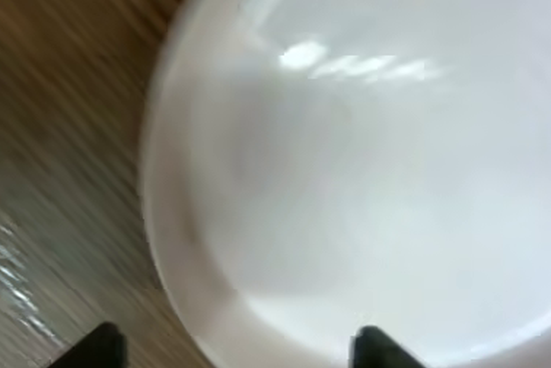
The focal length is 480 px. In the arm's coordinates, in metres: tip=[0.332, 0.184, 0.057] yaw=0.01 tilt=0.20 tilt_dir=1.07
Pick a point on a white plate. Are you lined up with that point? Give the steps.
White plate: at (423, 162)
Going straight down, the gripper lands at: (216, 226)
Offset right in the picture ≈ 0.068 m
Offset up in the picture ≈ 0.021 m
Picture right, in the arm's axes = (cos(yaw), sin(yaw)) = (cos(0.01), sin(0.01)) = (1.000, 0.010)
Picture up, in the arm's axes = (-sin(yaw), cos(yaw)) = (-0.010, 1.000)
Move = offset right * picture right + offset up * picture up = 0.068 * (1.000, 0.010) + 0.021 * (-0.010, 1.000) = (0.068, 0.022) m
Target = tip + move = (0.332, 0.184) + (0.068, 0.022) = (0.400, 0.206) m
Length of the move = sqrt(0.068^2 + 0.022^2) = 0.071 m
Lined up (within 0.02 m)? 0.071 >= 0.02, so no
